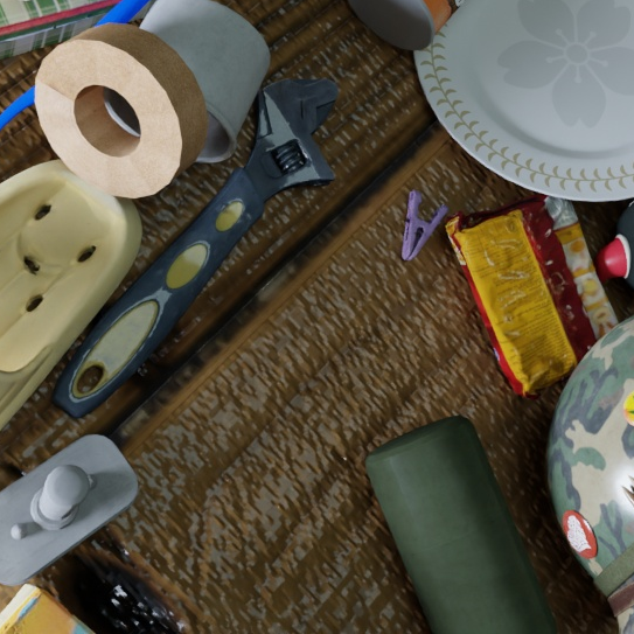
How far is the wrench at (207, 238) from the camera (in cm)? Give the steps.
Opposite edges: (320, 80), (81, 417)
True size across the line of sight ≈ 25.4 cm
Size in the image = √((320 - 81)² + (417 - 80)²) = 413 px
Focal length ≈ 1070 px
Distance = focal length · true size / size in the image = 1070 · 25.4 / 413 = 65.8 cm
